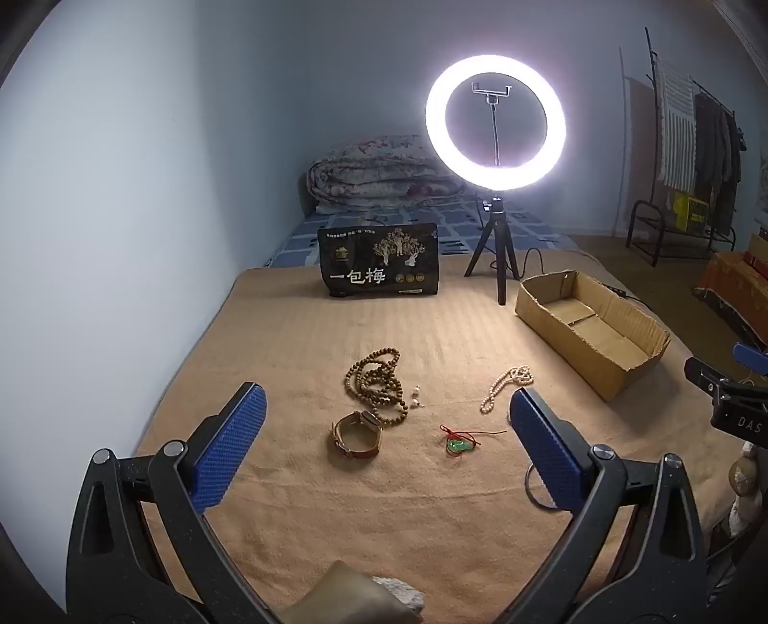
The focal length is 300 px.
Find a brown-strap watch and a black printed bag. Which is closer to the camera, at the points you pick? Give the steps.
Brown-strap watch: at (355, 419), depth ≈ 34.2 cm
Black printed bag: at (361, 258), depth ≈ 58.0 cm
Compare the depths: 34.2 < 58.0
Closer: brown-strap watch
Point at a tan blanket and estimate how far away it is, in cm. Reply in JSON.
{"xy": [454, 527], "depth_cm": 22.0}
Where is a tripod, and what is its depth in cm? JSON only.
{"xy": [497, 224], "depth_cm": 53.6}
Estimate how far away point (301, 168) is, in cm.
125.4
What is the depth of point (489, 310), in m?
0.53
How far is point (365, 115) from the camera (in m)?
1.44
